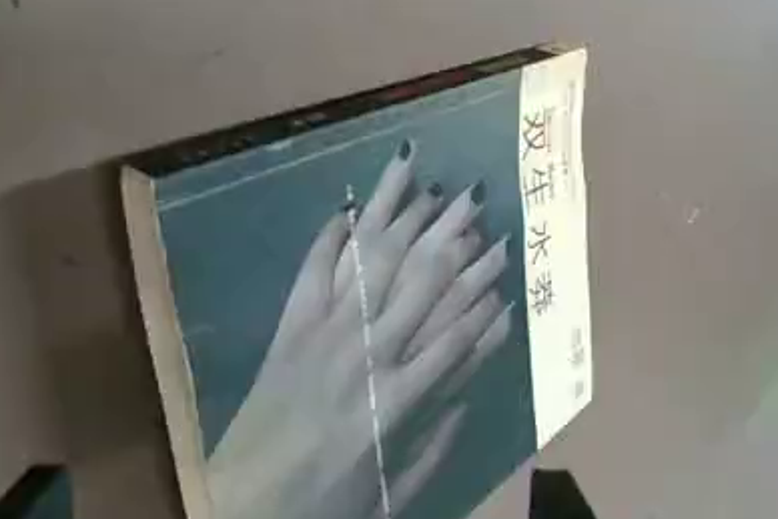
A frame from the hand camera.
The along-axis distance from the fingertips to the book works out to 0.084 m.
In the camera picture, the vertical way to aim at the book is up.
With the gripper as reference, the book sits to the right.
